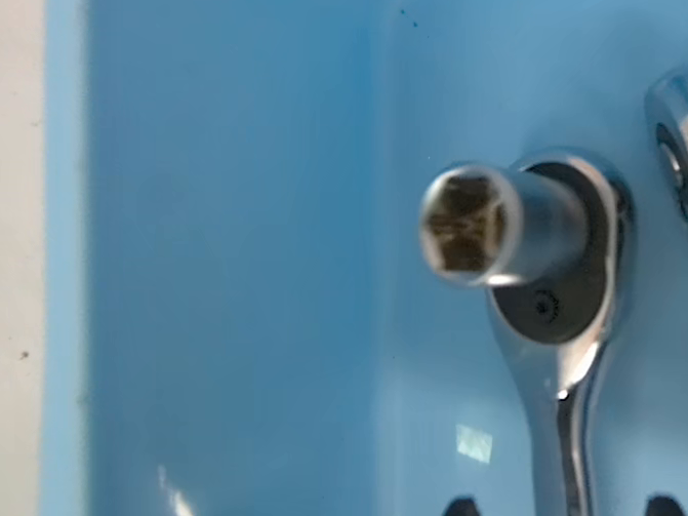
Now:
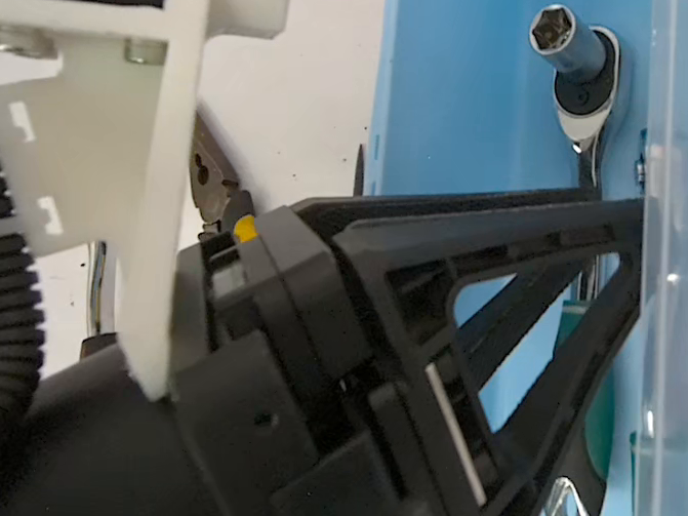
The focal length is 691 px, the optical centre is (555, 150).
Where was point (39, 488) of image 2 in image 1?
moved
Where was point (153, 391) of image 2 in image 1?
moved
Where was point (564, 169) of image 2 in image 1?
[483, 396]
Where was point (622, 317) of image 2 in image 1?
moved
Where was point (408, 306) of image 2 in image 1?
moved
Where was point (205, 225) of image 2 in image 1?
out of view
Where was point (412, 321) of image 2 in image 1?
moved
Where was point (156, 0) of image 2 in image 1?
moved
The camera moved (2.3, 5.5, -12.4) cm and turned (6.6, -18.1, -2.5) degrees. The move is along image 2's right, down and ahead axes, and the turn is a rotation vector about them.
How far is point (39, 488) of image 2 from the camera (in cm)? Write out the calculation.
In image 1: it moved, so can't triangulate
Depth by eye: about 11.0 cm
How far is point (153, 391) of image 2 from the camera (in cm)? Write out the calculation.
In image 1: it moved, so can't triangulate
Depth by eye: about 11.7 cm
